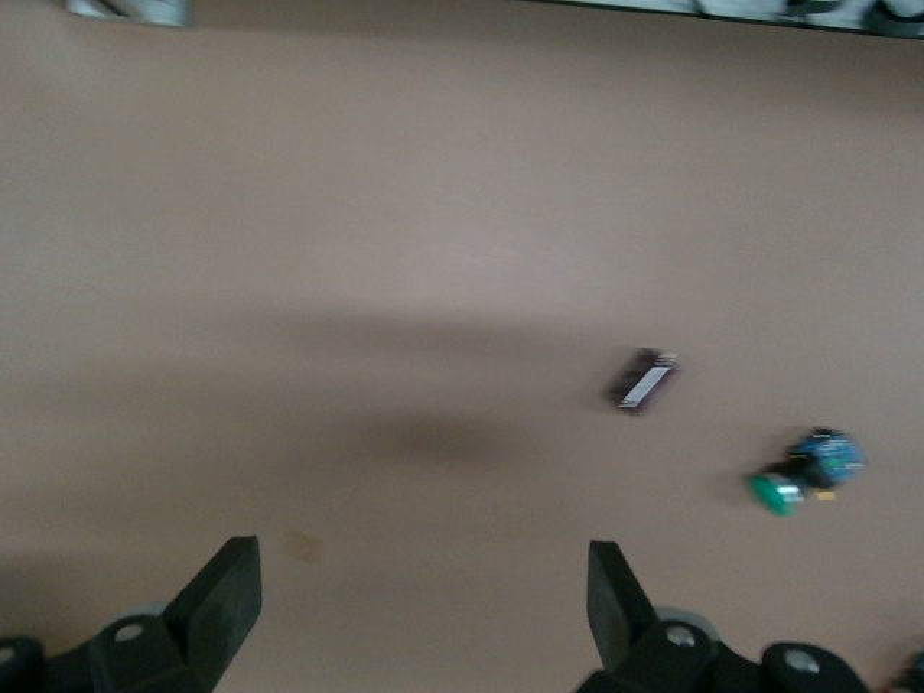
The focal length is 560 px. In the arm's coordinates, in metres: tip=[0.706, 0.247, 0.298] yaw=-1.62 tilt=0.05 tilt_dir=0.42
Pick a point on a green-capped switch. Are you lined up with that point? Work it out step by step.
Green-capped switch: pixel (806, 474)
Going straight down, the gripper lands at: (456, 393)
Gap right in the image ≈ 0.282 m
Gap up in the image ≈ -0.065 m
Image right, in the arm's axes = (cos(yaw), sin(yaw)) = (cos(-1.62), sin(-1.62)) = (-0.049, -0.999)
Image up, in the arm's axes = (-sin(yaw), cos(yaw)) = (0.999, -0.049)
Move = gap right × image right + gap up × image up = 0.282 × (-0.049, -0.999) + (-0.065) × (0.999, -0.049) = (-0.079, -0.279) m
Goal = tip + move = (0.706, 0.247) + (-0.079, -0.279) = (0.627, -0.032) m
Length of the move = √((-0.079)² + (-0.279)²) = 0.290 m
Lined up (within 0.02 m)? 0.290 ≥ 0.02, so no
